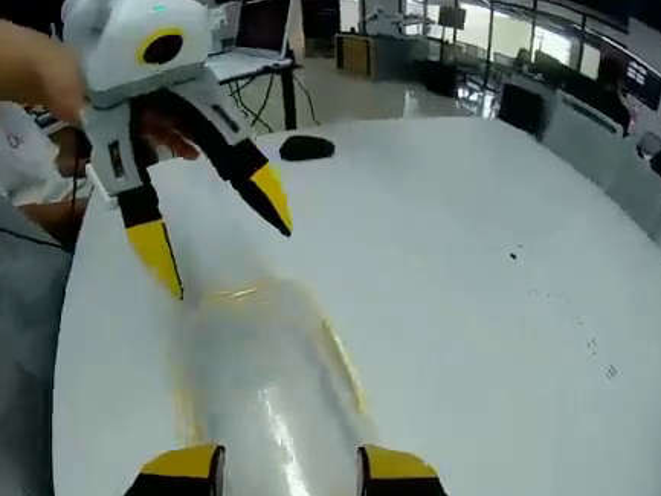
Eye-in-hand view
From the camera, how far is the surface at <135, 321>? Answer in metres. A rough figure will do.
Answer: 0.30
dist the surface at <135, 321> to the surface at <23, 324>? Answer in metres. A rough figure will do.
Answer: 0.16
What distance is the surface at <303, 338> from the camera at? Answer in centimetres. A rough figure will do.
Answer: 29
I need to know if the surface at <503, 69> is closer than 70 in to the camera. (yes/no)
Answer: no
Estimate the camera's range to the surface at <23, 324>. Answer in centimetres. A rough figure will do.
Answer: 24
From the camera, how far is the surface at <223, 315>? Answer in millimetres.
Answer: 310
